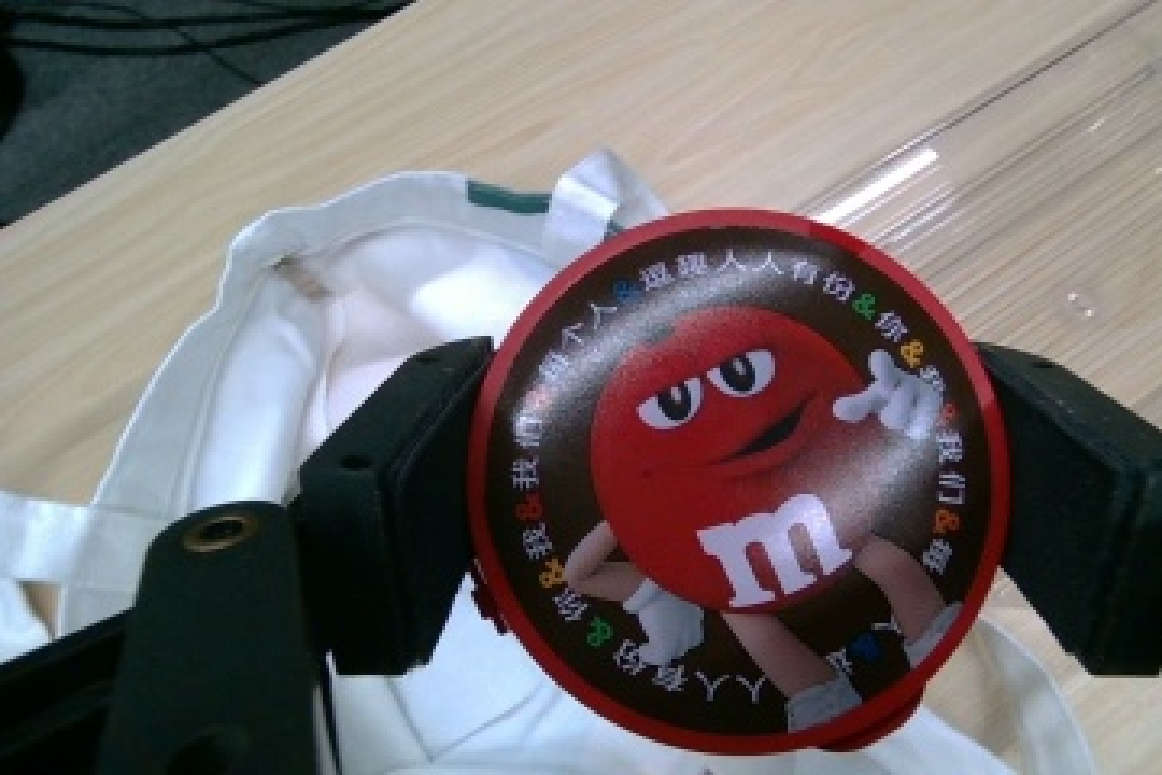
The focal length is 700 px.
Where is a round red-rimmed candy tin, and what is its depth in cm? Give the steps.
Pixel: (740, 469)
Edges: (472, 481), (1005, 481)
Span in pixels = 1005 - 472 = 533 px
Actual span ≈ 5.8 cm
Distance = focal length × actual span / span in pixels = 700 × 5.8 / 533 = 7.6 cm
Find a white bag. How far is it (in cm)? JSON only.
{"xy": [376, 276], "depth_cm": 29.9}
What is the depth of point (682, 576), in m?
0.074
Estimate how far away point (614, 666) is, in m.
0.074
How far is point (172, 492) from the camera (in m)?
0.245
